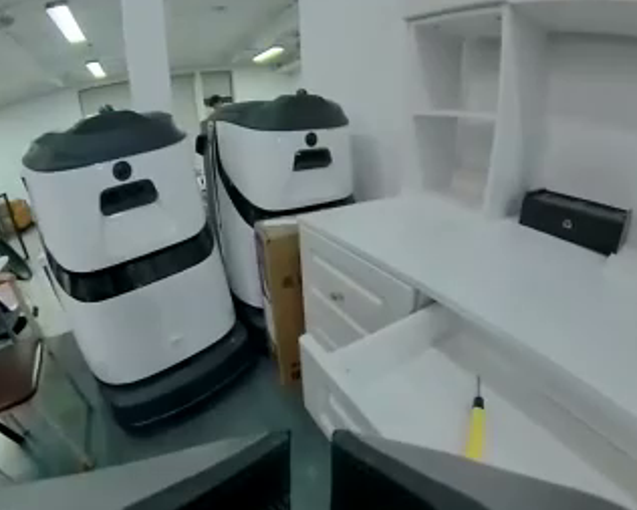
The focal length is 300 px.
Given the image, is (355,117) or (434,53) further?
(355,117)

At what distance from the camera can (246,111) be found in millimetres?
1072

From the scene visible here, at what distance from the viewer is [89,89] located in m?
4.071

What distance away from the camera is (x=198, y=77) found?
4.206 m

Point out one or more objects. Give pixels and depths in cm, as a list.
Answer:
- drawer [410,390]: 41.7 cm
- screwdriver [474,420]: 34.4 cm

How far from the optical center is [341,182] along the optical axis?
1.231 metres

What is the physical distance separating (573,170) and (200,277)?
1144mm

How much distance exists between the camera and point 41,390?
680 millimetres

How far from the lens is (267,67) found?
450.1 centimetres

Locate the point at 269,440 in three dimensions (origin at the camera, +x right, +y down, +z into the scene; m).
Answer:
(-0.017, 0.064, 0.093)

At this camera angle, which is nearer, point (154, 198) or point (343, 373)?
point (343, 373)

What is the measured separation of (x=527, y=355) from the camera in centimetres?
31.7

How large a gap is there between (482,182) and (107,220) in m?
1.104

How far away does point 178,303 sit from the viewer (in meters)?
0.943

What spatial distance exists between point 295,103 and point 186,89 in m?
4.212

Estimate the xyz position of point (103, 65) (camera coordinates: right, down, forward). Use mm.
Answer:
(-3271, -3027, 3824)

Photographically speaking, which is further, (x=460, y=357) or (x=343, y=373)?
(x=460, y=357)

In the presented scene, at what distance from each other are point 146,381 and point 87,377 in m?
0.626
